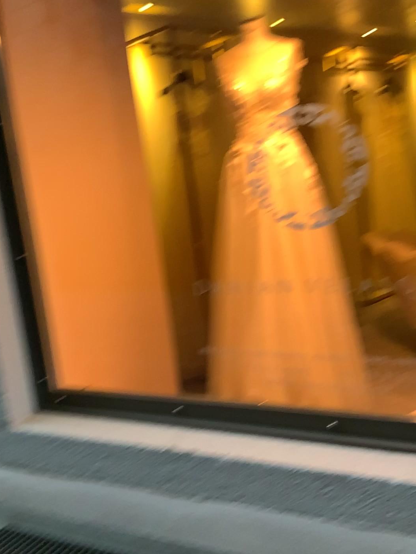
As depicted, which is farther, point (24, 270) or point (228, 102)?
point (228, 102)

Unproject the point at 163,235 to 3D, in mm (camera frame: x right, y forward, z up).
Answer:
(-256, 3626, 241)

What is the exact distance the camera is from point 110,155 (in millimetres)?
2790

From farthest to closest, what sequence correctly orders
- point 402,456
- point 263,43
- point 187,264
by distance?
point 187,264, point 263,43, point 402,456

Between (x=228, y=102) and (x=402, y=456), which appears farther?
(x=228, y=102)

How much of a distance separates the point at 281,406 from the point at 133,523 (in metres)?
0.66

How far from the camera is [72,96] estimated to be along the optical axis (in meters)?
2.58

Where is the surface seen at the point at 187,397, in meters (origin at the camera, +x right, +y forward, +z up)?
(-0.07, 2.22, -0.42)

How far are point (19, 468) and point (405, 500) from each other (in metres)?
1.42

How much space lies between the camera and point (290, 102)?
8.66 feet

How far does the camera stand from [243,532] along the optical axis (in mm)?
1884

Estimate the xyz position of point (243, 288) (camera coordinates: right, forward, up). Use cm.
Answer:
(15, 270, -5)

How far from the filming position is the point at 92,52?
2.70 metres

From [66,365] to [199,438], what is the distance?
0.81 metres

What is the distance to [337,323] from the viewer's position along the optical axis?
2664mm

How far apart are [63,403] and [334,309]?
118cm

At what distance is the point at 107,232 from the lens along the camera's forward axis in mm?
2761

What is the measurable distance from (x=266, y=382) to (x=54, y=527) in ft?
3.25

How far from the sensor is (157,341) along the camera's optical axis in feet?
10.2

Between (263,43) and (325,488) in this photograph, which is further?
(263,43)

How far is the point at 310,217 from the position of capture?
2658 mm

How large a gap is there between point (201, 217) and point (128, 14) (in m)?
1.24

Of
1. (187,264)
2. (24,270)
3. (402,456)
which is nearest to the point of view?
(402,456)
